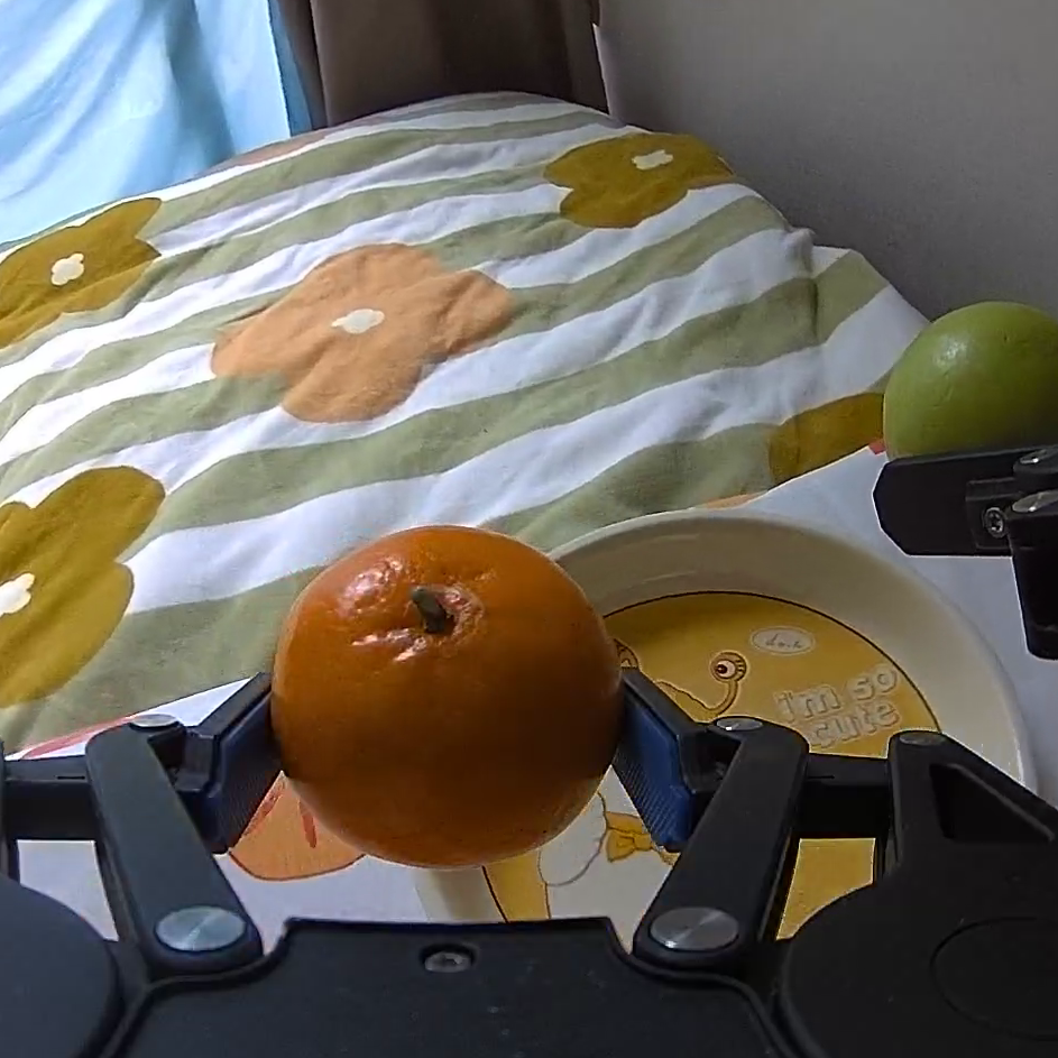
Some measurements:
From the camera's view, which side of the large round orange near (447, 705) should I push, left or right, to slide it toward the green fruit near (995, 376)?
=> left
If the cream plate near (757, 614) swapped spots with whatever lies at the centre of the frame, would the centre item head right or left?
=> right
